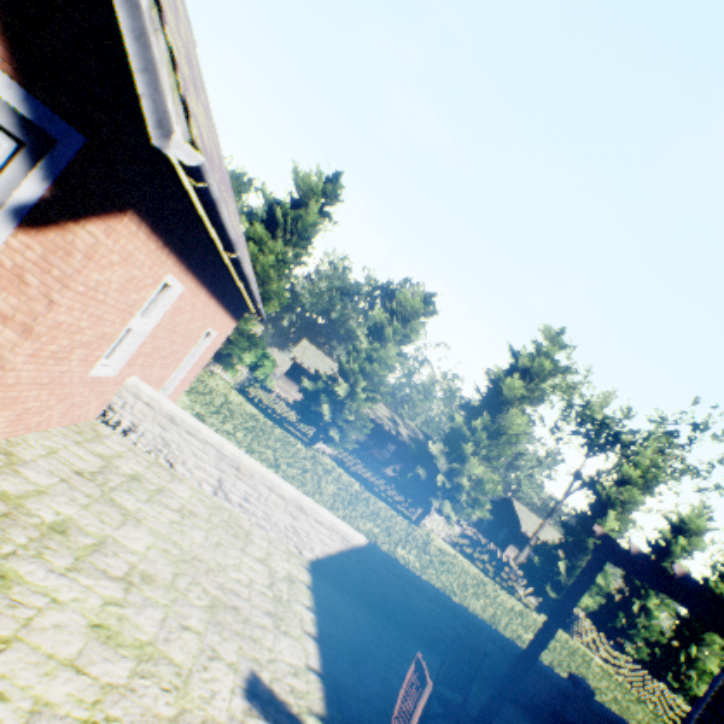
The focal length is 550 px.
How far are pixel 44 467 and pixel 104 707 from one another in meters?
3.35

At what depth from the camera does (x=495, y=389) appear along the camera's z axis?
1209 inches

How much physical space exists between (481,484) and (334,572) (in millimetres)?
21110

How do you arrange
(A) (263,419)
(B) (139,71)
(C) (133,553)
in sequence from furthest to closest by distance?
(A) (263,419), (C) (133,553), (B) (139,71)

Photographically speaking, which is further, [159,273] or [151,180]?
[159,273]

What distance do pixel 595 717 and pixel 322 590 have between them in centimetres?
642

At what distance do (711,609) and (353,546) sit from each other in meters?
5.58

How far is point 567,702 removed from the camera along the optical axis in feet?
31.4

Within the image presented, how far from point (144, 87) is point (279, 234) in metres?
25.5

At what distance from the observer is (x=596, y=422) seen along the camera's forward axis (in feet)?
160

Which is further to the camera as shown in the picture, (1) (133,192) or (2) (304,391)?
(2) (304,391)

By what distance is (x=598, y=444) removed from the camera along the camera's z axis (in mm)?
49111

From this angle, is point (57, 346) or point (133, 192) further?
point (57, 346)

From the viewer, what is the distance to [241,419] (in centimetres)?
2022

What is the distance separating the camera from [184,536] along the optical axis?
21.7 ft

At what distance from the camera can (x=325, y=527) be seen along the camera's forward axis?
9.17 metres

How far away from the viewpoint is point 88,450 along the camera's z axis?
7305mm

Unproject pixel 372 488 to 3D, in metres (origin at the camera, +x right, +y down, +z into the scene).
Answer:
(0.72, 7.88, 33.09)

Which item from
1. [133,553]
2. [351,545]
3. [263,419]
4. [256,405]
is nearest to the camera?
[133,553]

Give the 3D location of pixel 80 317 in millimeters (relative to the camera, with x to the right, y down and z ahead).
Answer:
(-2676, -375, 5670)

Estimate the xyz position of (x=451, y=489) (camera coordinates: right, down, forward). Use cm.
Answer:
(485, 693, 2846)

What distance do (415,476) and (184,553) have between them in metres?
24.0

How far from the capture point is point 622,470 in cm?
3127
